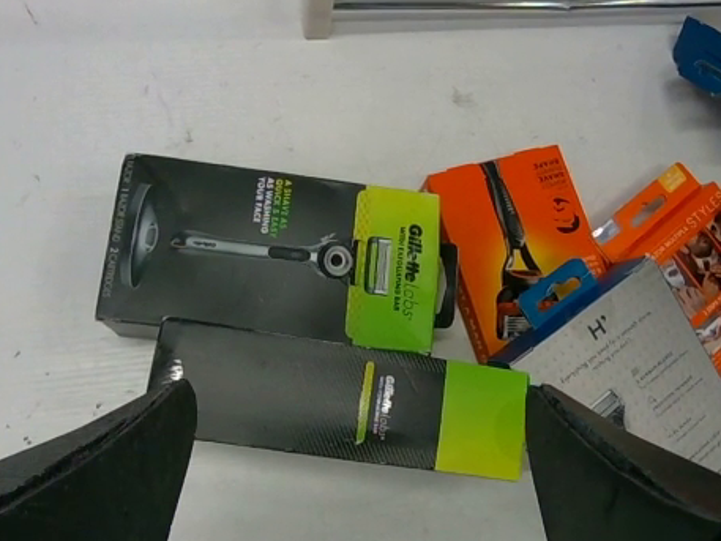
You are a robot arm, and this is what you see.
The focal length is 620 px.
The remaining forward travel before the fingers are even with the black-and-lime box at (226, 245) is 16.7 centimetres.
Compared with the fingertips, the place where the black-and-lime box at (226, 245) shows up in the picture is higher.
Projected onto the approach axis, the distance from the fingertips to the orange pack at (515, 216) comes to 23.1 centimetres.
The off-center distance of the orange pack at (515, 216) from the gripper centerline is 8.8 centimetres to the right.
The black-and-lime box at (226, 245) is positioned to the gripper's left.
